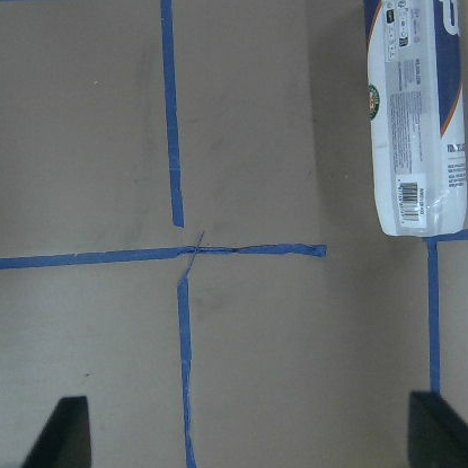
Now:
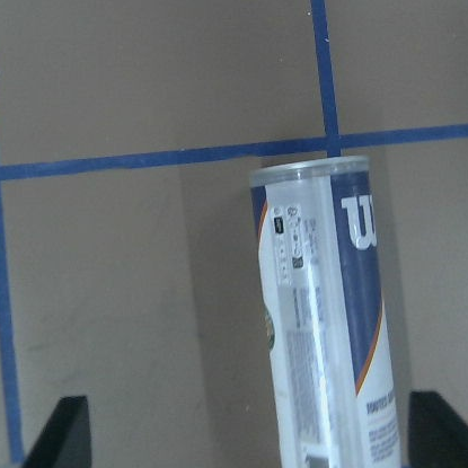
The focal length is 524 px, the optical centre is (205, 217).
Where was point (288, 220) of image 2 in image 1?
[397, 11]
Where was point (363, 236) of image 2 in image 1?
[452, 25]
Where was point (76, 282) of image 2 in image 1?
[224, 73]
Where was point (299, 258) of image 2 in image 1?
[405, 38]
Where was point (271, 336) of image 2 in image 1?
[375, 106]
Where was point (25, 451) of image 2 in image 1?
[182, 196]
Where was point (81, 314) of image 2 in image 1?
[227, 97]
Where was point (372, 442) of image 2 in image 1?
[450, 172]
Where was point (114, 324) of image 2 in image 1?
[251, 106]
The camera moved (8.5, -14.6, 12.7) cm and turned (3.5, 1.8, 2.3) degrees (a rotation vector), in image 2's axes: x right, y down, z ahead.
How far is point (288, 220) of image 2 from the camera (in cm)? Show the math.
Same point in image 1: (397, 11)
Lens distortion: small
With the camera's turn undone = (397, 11) rotated by (-3.5, -1.8, -2.3) degrees = (367, 42)
Disparity in y = 42 - 220 = -178 px
Pixels from centre = 42 - 217 = -175 px
Depth = (focal length * move down - pixels from centre * move ahead) / disparity = (524 * (-14.6) - (-175) * 12.7) / (-178) = (-7650.4 - (-2222.5)) / (-178) = -5427.9 / (-178) = 30.5 cm
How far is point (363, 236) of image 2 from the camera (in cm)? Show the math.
Same point in image 1: (452, 25)
Lens distortion: small
With the camera's turn undone = (452, 25) rotated by (-3.5, -1.8, -2.3) degrees = (420, 54)
Disparity in y = 54 - 236 = -182 px
Pixels from centre = 54 - 217 = -163 px
Depth = (focal length * move down - pixels from centre * move ahead) / disparity = (524 * (-14.6) - (-163) * 12.7) / (-182) = (-7650.4 - (-2070.1)) / (-182) = -5580.3 / (-182) = 30.7 cm
